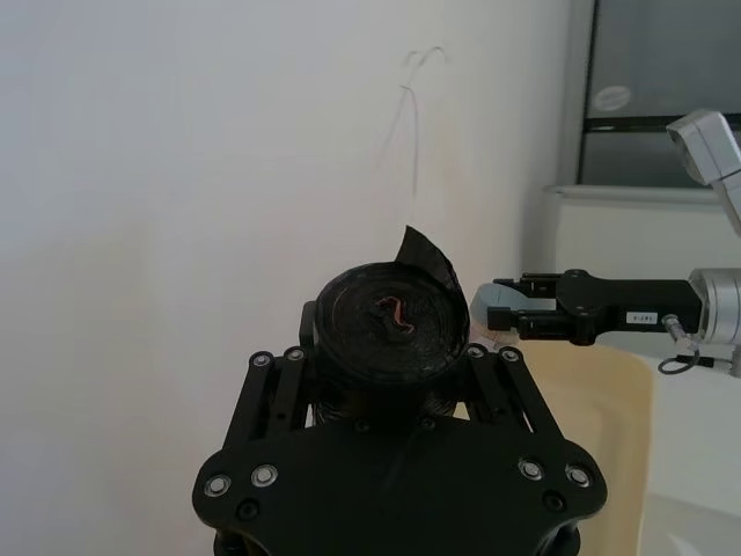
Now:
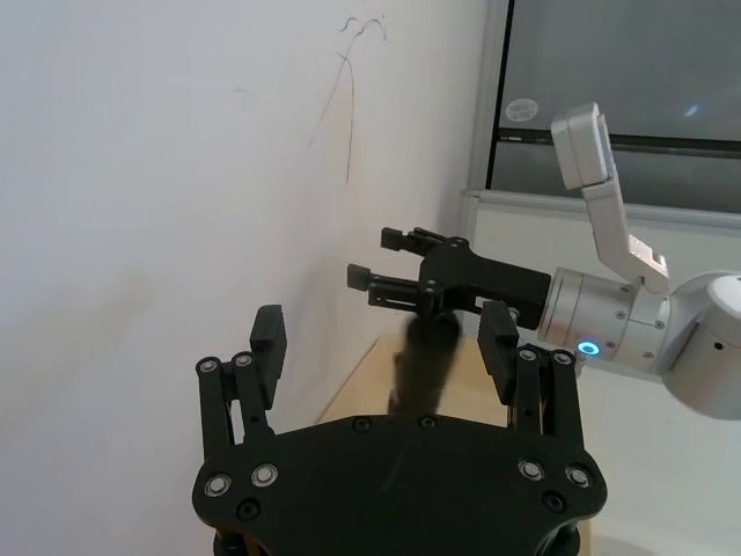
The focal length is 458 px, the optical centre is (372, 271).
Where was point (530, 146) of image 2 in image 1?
[625, 134]
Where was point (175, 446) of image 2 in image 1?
hidden
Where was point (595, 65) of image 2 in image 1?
[697, 41]
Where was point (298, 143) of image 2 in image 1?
[366, 167]
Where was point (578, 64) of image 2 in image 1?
[676, 42]
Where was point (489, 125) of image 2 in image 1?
[577, 117]
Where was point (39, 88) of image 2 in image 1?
[175, 162]
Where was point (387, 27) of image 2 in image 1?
[449, 50]
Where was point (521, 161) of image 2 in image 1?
[615, 151]
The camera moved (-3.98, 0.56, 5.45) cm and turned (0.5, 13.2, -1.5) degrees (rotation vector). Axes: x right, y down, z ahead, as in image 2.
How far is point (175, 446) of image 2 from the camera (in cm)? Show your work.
Same point in image 1: hidden, so can't triangulate
Estimated depth: about 29.6 cm
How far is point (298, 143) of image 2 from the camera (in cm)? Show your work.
Same point in image 1: (366, 167)
Lens distortion: small
With the camera's turn undone = (366, 167) rotated by (-0.5, -13.2, 1.5) degrees = (261, 167)
Shift in x = 261 - 298 = -37 px
Pixels from centre = 261 - 372 = -111 px
Depth = (focal length * move right - pixels from centre * move ahead) / shift = (458 * (-3.98) - (-111) * 5.45) / (-37) = (-1822.84 - (-604.95)) / (-37) = -1217.89 / (-37) = 32.9 cm
